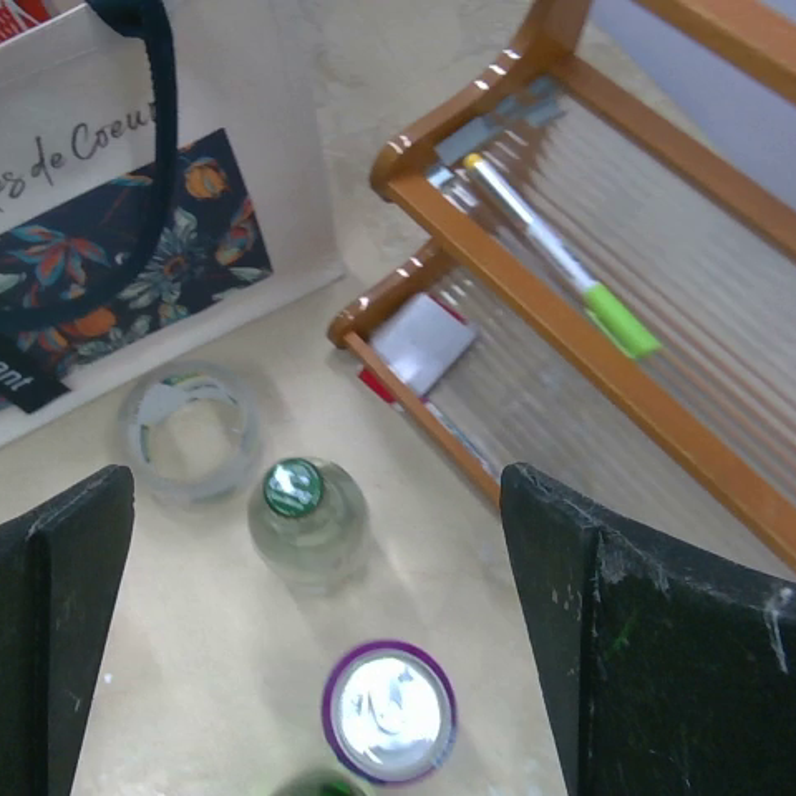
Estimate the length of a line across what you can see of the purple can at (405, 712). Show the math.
True span ≈ 6.2 cm
Edge pixels: (322, 712), (455, 712)
Span in the image = 455 - 322 = 133 px
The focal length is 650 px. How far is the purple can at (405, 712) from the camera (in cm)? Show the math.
Distance = focal length × true span / span in the image = 650 × 6.2 / 133 = 30.3 cm
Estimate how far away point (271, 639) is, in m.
0.424
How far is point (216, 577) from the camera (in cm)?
44.1
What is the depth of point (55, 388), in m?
0.452
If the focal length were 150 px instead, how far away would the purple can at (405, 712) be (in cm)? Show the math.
Distance = focal length × true span / span in the image = 150 × 6.2 / 133 = 7.0 cm
